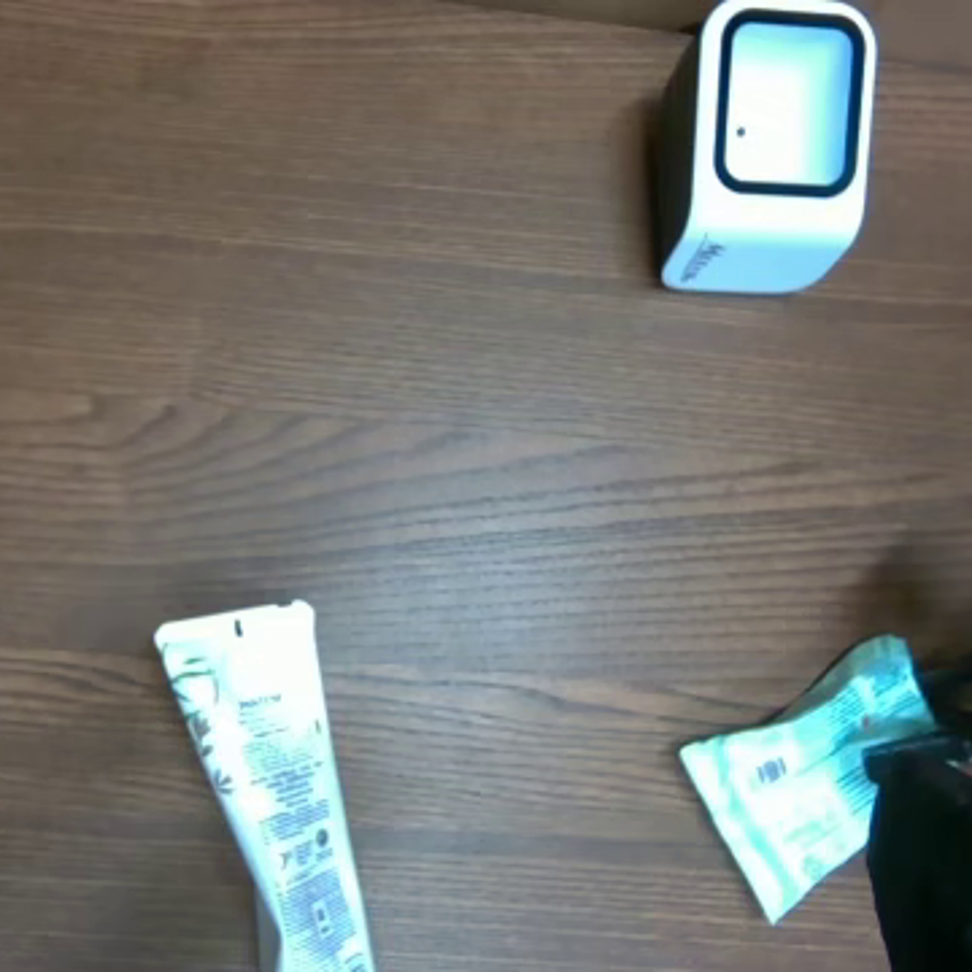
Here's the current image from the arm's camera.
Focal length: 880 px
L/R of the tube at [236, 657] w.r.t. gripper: Left
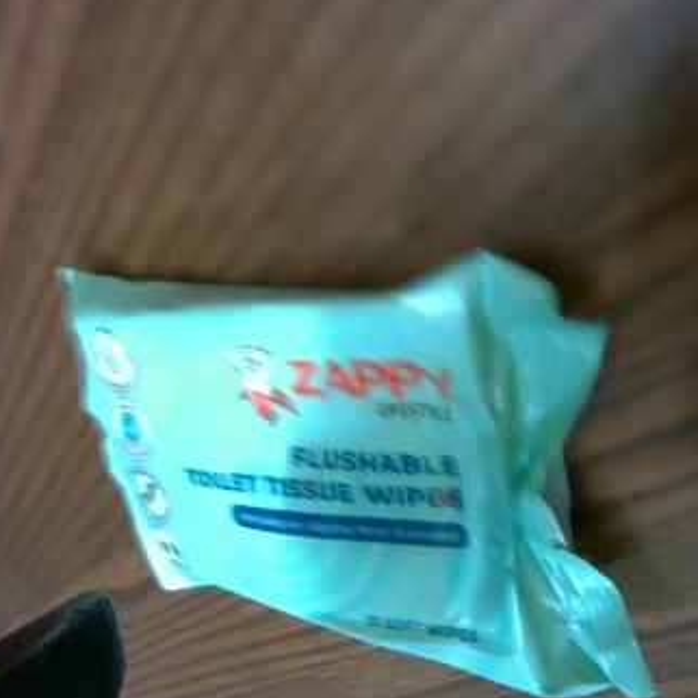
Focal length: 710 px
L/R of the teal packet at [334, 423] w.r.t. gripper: Left
